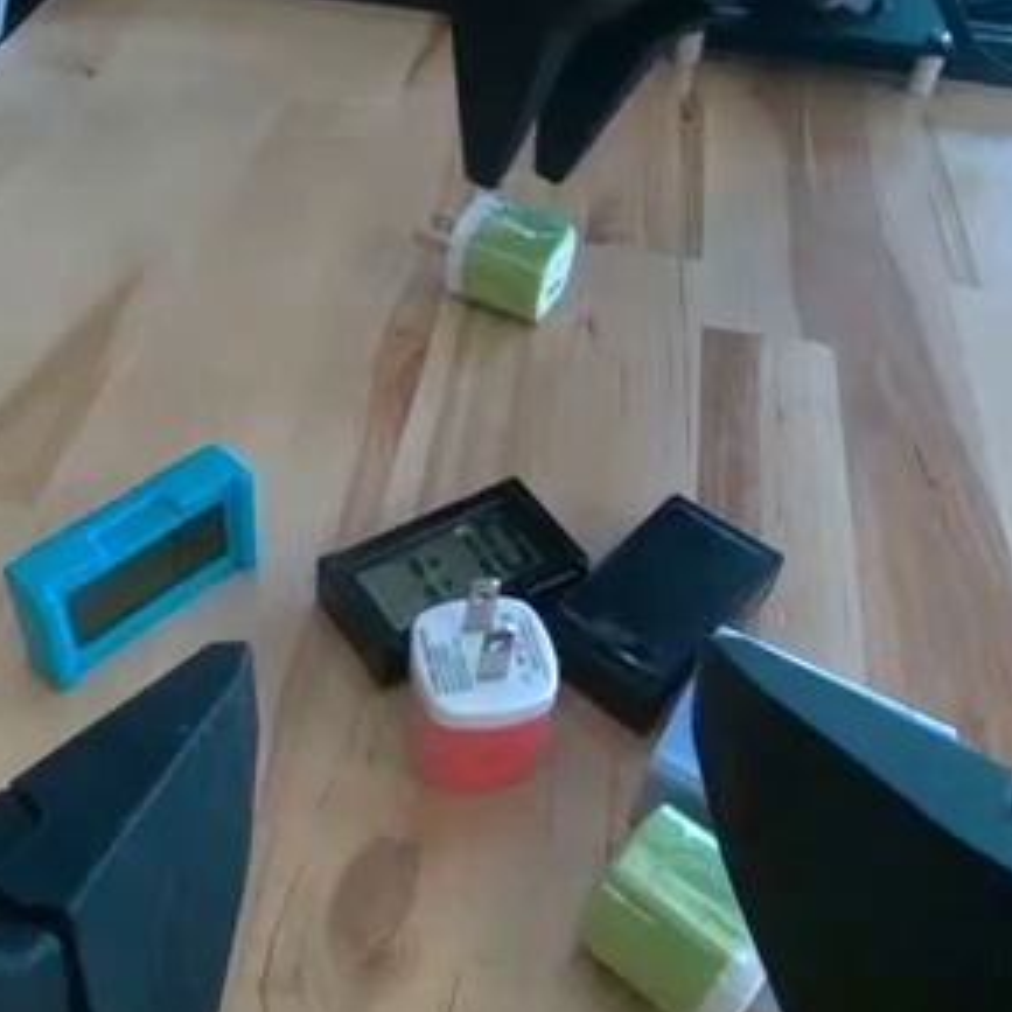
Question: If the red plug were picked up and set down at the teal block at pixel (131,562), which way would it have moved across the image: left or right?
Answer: left

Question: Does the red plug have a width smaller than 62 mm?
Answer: Yes.

